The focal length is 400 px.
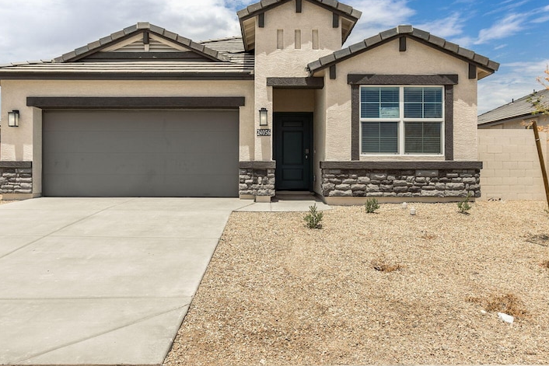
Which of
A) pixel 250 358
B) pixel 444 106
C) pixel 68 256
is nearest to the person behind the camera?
pixel 250 358

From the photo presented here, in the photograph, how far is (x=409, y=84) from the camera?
10.2 metres

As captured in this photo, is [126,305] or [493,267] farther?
[493,267]

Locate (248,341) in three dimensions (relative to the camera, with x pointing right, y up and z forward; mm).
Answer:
(-220, -1318, 3355)

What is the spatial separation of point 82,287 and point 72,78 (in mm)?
8584

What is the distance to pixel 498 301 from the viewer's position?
412cm

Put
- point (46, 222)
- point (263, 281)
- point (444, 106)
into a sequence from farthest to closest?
point (444, 106) > point (46, 222) > point (263, 281)

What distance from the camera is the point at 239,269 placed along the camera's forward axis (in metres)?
5.11

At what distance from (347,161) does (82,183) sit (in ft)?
25.2

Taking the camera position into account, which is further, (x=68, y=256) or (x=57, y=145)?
(x=57, y=145)

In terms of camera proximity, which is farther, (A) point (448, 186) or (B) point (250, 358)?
(A) point (448, 186)

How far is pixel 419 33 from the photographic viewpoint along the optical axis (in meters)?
10.1

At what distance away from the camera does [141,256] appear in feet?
18.4

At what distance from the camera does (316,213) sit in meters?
8.01

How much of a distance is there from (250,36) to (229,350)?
10465 mm

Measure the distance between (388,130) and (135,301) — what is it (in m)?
8.06

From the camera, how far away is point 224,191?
11635 mm

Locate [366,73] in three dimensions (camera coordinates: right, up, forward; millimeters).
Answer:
(2371, 2839, 10193)

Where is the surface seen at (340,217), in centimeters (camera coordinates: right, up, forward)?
(139, -73, 851)

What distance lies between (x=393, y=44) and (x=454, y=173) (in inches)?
145

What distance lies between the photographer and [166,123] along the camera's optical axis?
11.5 metres

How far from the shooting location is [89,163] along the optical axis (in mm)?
11502

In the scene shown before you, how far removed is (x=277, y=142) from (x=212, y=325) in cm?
965
